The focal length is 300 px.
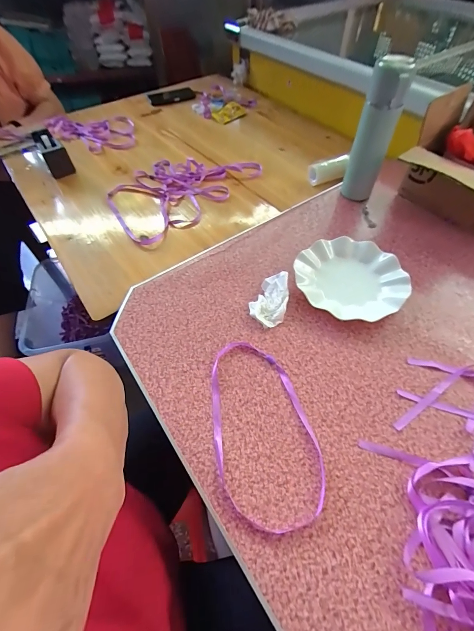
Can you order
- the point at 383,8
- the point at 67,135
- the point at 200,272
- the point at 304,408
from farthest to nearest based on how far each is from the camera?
the point at 383,8
the point at 67,135
the point at 200,272
the point at 304,408

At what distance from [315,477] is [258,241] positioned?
16.56 inches

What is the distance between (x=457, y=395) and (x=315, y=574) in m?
0.290

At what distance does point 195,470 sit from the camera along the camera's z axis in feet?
1.210

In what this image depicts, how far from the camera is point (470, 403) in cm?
40.7

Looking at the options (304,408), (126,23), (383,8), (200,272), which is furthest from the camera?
(126,23)

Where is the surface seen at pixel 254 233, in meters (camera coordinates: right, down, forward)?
(0.037, -0.168, 0.616)

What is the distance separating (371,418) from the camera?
40.1 cm

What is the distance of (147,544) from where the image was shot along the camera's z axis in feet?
1.124

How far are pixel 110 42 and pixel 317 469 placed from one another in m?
2.423

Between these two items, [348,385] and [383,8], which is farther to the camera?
[383,8]

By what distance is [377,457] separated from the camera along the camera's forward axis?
375 millimetres

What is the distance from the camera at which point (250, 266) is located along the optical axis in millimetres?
563

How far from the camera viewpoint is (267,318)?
1.611ft

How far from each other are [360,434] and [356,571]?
0.464 feet

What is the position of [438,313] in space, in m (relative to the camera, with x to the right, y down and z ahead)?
(0.330, -0.004, 0.492)

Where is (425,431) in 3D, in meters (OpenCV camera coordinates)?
(0.246, 0.152, 0.391)

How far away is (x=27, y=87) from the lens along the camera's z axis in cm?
110.8

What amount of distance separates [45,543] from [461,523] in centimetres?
40.4

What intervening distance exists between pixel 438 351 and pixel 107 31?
234.8 centimetres

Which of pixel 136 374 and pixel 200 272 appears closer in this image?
pixel 136 374

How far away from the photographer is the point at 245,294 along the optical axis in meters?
0.528

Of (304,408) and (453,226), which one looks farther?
(453,226)
